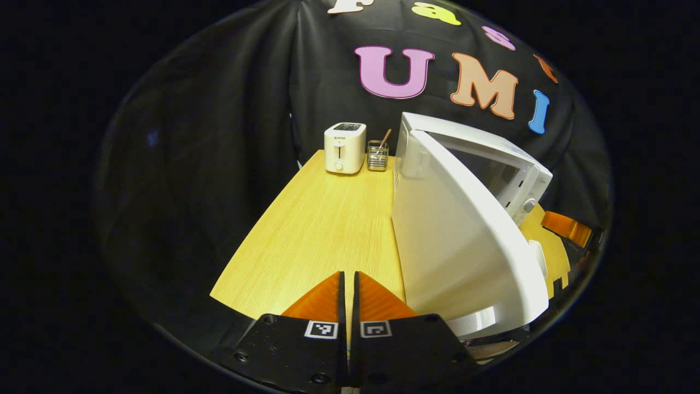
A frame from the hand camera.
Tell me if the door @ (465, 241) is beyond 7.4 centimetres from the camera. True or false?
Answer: True
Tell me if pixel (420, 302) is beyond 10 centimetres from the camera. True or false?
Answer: True
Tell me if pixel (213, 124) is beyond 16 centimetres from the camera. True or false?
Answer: True
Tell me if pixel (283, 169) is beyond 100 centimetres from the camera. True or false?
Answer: False
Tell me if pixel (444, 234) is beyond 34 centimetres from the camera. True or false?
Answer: False
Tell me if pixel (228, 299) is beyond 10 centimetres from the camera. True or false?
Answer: True
